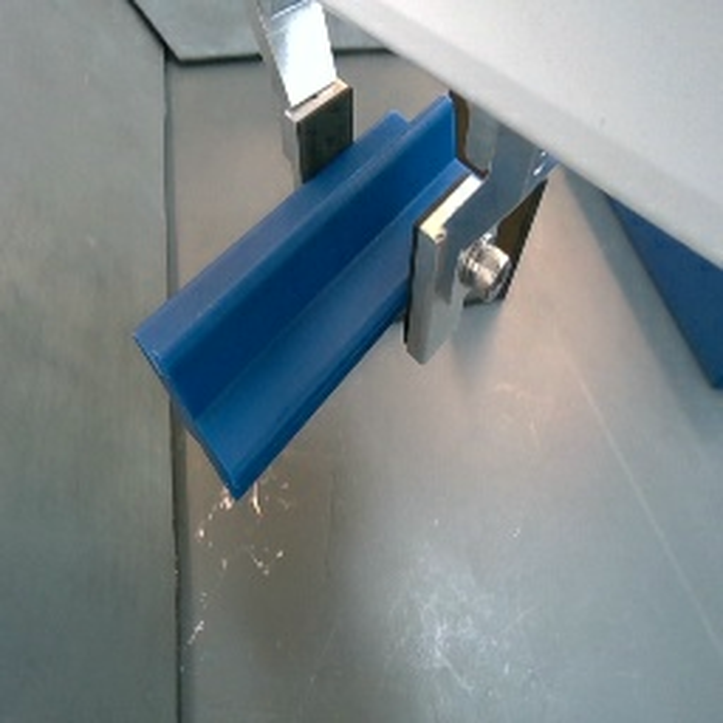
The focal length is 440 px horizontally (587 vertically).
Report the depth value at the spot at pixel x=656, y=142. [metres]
About 0.052 metres.

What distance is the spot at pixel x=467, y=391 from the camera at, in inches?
About 10.7 inches.

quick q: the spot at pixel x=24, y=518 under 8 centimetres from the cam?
No.

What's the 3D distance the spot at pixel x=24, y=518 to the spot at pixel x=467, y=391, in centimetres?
About 22.5 centimetres.

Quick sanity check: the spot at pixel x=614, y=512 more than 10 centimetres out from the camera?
Yes.

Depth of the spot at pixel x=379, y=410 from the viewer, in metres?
About 0.263 metres.

